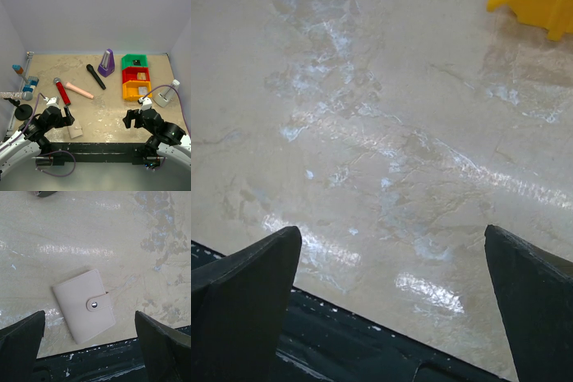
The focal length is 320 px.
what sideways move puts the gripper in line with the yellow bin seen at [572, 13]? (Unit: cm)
Right: 12.5 centimetres.
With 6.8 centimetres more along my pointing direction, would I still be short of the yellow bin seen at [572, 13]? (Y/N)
Y.
